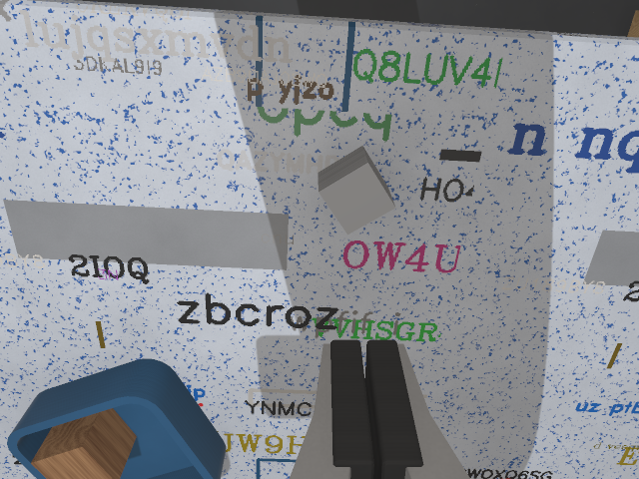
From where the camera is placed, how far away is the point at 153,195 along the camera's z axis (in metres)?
0.251

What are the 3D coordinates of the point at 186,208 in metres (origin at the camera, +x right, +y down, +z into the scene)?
(-0.070, -0.017, 0.254)

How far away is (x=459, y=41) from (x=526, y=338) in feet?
0.599

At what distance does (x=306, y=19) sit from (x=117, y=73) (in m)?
0.090

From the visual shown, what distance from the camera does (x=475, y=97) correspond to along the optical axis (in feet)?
0.752

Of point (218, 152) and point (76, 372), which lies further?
point (76, 372)

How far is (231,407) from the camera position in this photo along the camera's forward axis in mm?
322

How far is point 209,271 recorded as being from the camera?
273 mm

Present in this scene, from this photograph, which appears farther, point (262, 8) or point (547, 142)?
point (262, 8)

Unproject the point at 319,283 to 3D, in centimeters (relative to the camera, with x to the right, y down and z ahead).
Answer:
(0.0, 2.6, 27.7)

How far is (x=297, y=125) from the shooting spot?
23.5cm

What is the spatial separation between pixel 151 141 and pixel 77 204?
0.055 meters

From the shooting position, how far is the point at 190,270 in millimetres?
272

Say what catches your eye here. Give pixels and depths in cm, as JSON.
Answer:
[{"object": "tray", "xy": [151, 437], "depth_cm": 33.0}, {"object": "block", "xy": [86, 448], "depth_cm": 28.4}, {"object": "cube", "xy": [354, 191], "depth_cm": 22.2}]

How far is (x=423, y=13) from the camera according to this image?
103.5 cm

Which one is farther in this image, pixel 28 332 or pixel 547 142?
pixel 28 332

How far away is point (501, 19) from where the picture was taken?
104.2 centimetres

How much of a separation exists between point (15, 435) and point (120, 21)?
0.804ft
